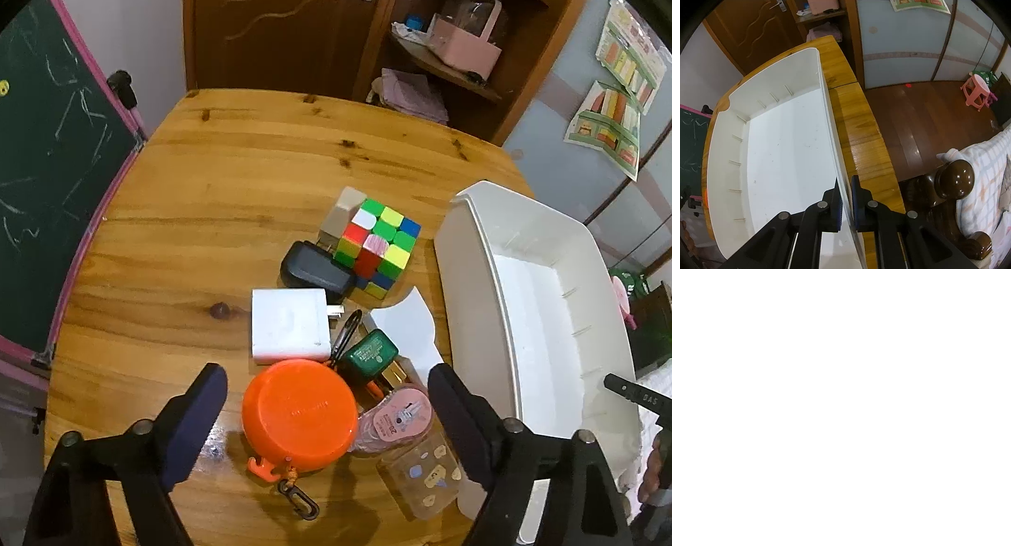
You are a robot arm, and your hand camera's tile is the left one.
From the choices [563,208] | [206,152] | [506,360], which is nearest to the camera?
[506,360]

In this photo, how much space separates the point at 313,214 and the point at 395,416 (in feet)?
0.670

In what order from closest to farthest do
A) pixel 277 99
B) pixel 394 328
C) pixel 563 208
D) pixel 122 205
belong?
pixel 394 328 < pixel 122 205 < pixel 277 99 < pixel 563 208

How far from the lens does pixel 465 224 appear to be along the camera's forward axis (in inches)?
9.07

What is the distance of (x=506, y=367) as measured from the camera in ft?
0.520

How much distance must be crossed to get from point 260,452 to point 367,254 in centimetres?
15.7

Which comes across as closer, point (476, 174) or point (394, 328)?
point (394, 328)

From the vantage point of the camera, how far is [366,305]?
250 mm

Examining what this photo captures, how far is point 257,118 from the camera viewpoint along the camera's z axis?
14.45 inches

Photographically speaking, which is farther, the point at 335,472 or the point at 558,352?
the point at 558,352

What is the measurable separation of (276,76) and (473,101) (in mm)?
892

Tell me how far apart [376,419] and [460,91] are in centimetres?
116.3

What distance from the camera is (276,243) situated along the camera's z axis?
264 mm

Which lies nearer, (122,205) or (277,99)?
(122,205)

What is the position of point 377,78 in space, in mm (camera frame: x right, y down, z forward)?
(197, -875, 1073)

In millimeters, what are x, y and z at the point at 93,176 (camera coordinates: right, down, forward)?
(-429, -182, 355)

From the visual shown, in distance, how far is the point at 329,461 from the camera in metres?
0.146

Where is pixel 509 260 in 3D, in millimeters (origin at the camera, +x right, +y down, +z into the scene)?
(225, -19, 325)

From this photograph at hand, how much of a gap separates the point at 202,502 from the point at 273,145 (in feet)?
1.262

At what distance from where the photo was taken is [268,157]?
32.5cm

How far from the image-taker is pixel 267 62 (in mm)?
1052

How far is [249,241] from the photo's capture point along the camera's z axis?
25.9 cm

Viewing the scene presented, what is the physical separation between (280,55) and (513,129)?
1.024 meters
